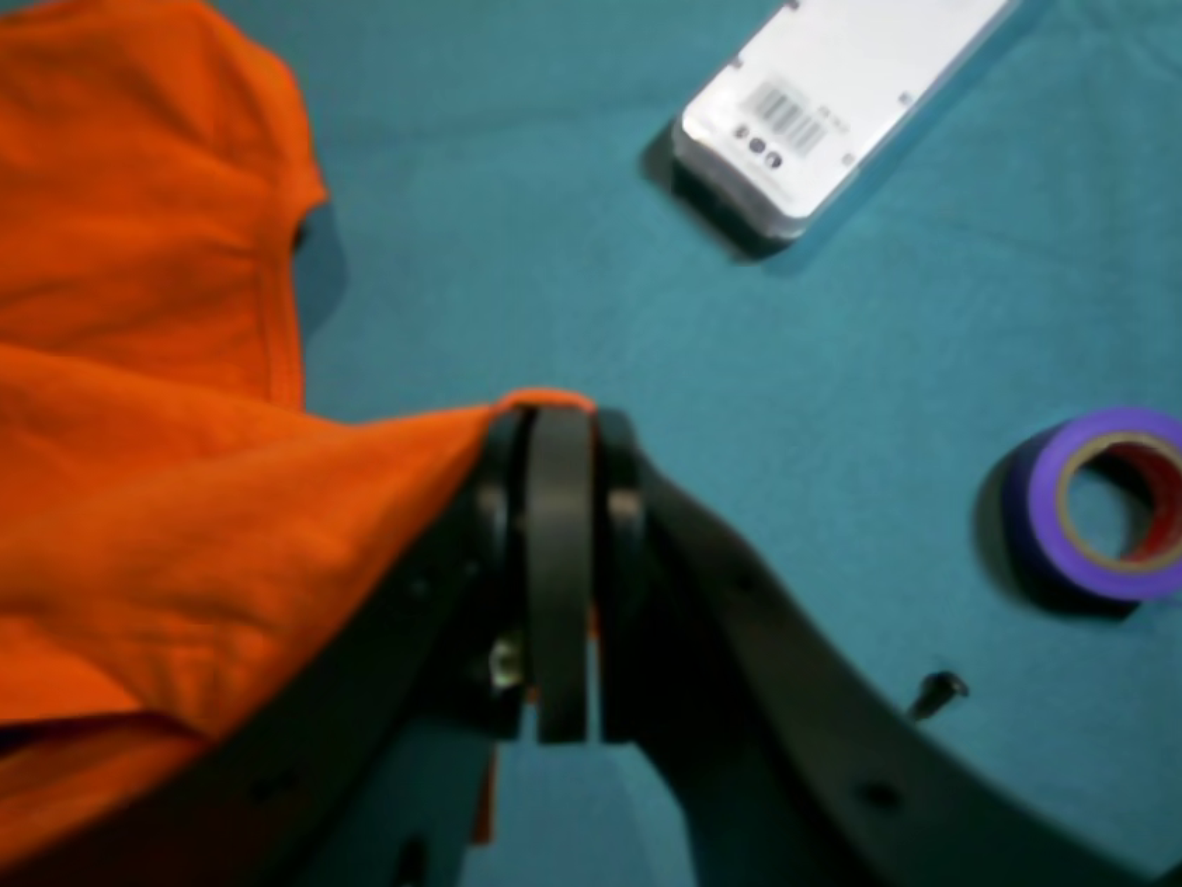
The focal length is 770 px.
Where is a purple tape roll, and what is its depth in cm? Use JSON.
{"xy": [1136, 437], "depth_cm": 20.5}
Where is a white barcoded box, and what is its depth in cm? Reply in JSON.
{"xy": [799, 110], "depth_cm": 21.2}
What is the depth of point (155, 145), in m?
0.221
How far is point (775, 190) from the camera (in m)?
0.210
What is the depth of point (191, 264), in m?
0.223
